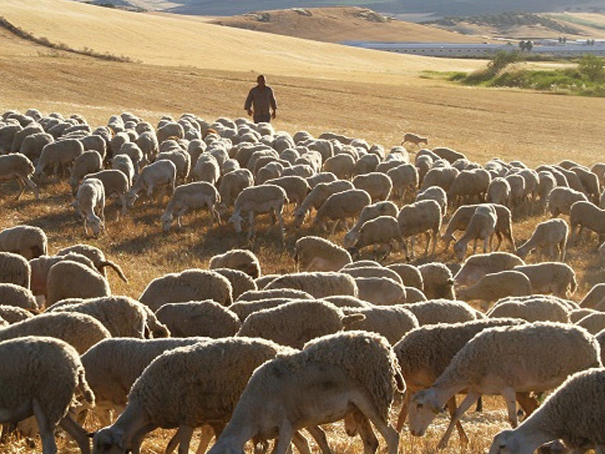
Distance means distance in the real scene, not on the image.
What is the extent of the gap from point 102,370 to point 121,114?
24.4 meters

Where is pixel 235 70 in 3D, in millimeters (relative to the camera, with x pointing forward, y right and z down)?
(58899, -3946, -9240)

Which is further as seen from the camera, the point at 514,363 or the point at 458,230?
the point at 458,230

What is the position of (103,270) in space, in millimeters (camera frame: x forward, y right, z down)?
(13675, -2746, 602)

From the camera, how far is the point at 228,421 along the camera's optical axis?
7.58 m

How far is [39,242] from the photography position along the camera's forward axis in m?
14.7

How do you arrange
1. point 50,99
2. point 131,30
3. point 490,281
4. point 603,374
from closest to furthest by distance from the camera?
point 603,374
point 490,281
point 50,99
point 131,30

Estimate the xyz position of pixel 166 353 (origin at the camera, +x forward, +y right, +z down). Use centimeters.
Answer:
(782, -107, 100)

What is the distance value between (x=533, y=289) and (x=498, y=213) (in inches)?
156

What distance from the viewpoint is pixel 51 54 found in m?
56.2

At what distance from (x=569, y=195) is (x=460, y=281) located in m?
6.49

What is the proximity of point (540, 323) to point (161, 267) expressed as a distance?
344 inches

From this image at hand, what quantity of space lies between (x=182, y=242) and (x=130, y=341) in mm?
9577

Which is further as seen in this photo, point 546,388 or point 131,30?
point 131,30

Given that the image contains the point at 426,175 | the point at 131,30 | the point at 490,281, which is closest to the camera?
the point at 490,281

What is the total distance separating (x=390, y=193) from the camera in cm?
2194

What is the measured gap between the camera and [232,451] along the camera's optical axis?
22.9ft

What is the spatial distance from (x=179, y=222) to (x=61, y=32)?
51.7 m

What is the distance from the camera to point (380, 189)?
20608 mm

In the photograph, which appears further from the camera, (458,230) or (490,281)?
(458,230)

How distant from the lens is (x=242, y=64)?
6672 cm

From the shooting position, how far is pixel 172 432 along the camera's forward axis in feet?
30.6

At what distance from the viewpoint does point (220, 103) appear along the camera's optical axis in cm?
4245
